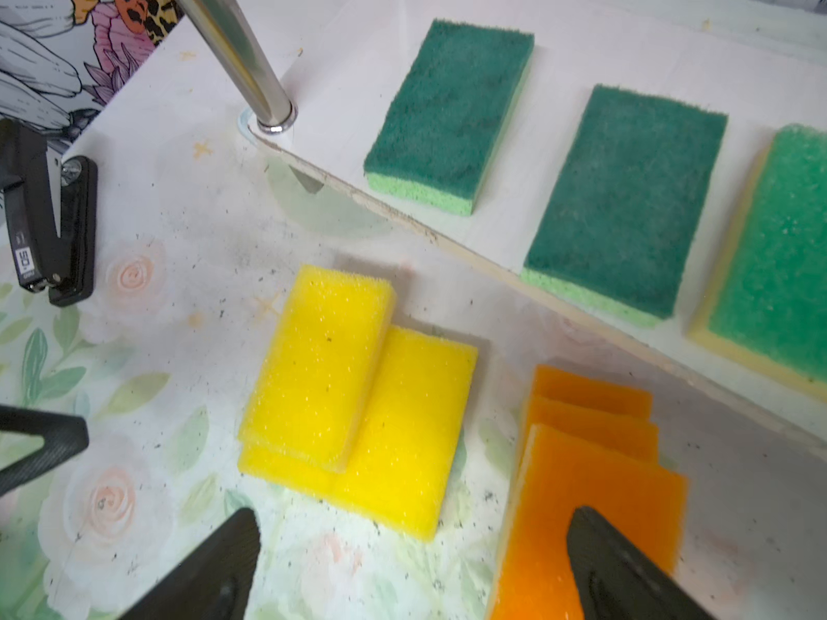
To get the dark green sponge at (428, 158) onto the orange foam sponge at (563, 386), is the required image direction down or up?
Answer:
down
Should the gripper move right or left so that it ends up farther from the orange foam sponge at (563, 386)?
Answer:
left
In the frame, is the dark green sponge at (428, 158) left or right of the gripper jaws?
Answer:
right
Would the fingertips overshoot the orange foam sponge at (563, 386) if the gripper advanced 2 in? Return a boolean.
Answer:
false
